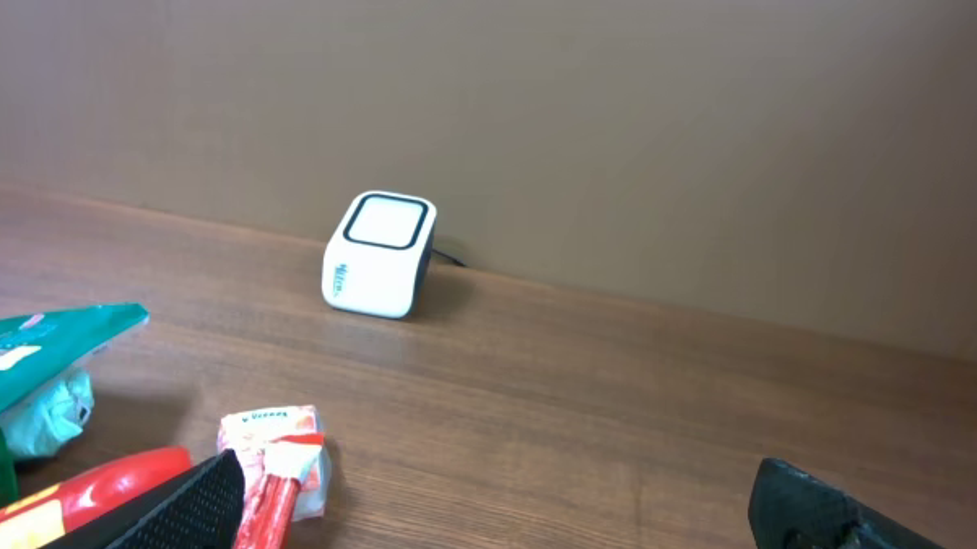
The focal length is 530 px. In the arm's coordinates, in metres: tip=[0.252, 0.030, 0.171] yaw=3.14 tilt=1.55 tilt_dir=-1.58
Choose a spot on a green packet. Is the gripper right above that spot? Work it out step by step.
Green packet: at (38, 346)
Spot straight below the gripper: below the image
Gap right in the image ≈ -0.237 m
Gap up in the image ≈ 0.173 m
Image right, in the arm's axes = (cos(yaw), sin(yaw)) = (cos(3.14), sin(3.14)) = (-1.000, 0.002)
Image up, in the arm's axes = (-sin(yaw), cos(yaw)) = (-0.002, -1.000)
Move = gap right × image right + gap up × image up = -0.237 × (-1.000, 0.002) + 0.173 × (-0.002, -1.000) = (0.237, -0.173) m
New position = tip + move = (0.252, 0.030) + (0.237, -0.173) = (0.489, -0.143) m
Length of the move = √(0.237² + (-0.173)²) = 0.293 m
Lined up (within 0.02 m)? 0.293 ≥ 0.02, so no
